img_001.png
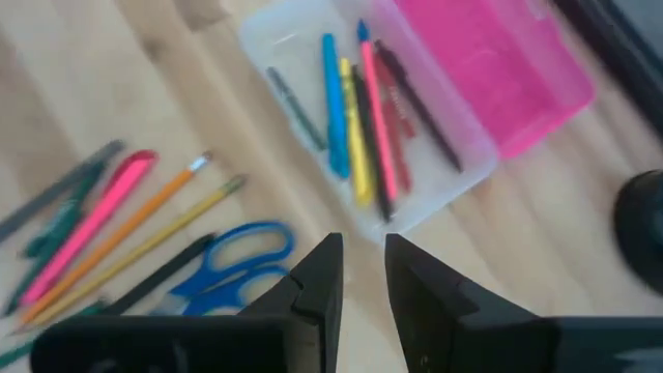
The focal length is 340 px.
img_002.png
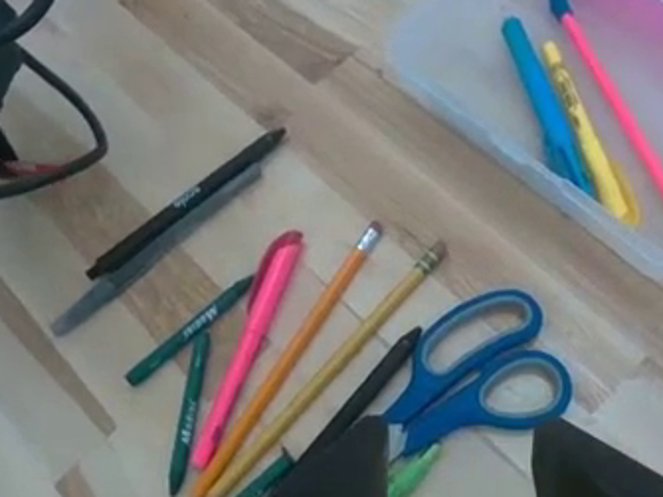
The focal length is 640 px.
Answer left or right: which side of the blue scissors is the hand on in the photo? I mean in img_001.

right

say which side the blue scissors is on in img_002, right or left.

right

